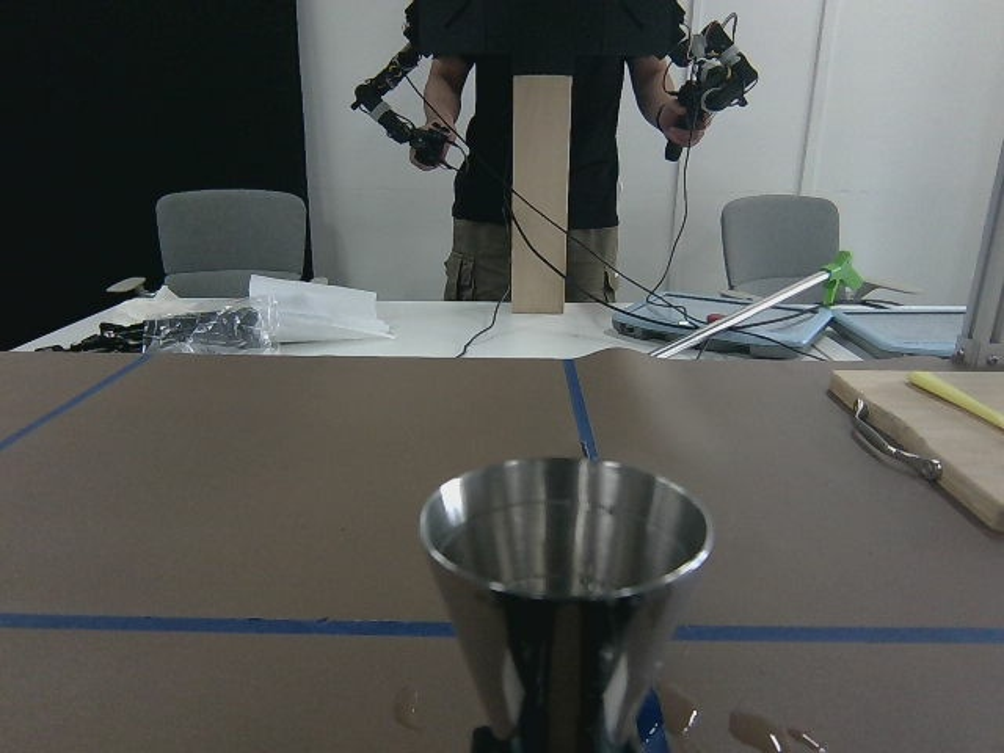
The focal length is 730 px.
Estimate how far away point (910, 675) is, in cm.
29.5
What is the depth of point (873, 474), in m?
0.466
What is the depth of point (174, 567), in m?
0.368
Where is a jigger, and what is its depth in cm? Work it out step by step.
Location: (559, 618)
Edge pixels: (446, 605), (680, 605)
Size in the image = 680 − 446 = 234 px
True size ≈ 5.8 cm
Distance from the camera = focal length × true size ÷ size in the image = 730 × 5.8 ÷ 234 = 18.1 cm
